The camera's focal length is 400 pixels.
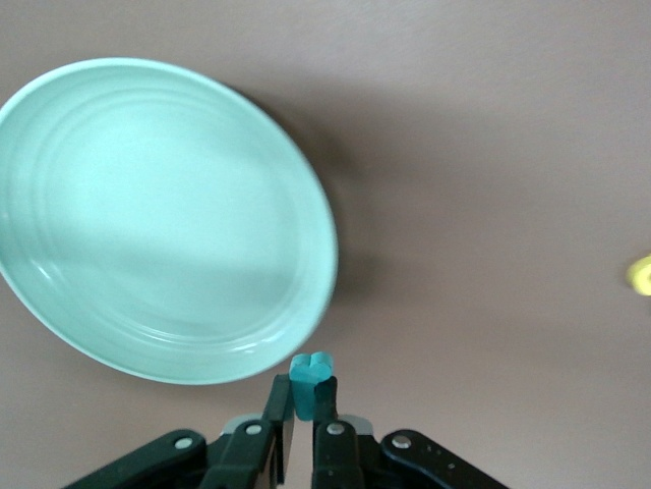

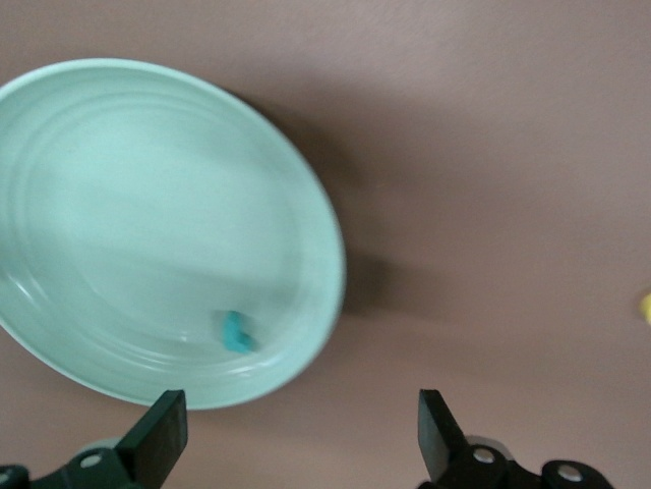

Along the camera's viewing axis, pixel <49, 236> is 0.215 m out.
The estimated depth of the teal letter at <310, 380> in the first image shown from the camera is 0.151 m.
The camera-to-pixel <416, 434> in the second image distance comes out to 0.288 m.
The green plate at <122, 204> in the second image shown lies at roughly 0.209 m from the camera.
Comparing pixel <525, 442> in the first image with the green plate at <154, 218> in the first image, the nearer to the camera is the green plate at <154, 218> in the first image.
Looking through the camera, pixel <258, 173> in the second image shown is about 0.198 m away.
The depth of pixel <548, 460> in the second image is 0.299 m.
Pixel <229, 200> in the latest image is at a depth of 0.206 m.
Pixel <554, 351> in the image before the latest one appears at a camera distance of 0.274 m.
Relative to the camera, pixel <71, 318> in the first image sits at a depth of 0.251 m.
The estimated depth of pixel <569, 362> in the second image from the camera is 0.256 m.
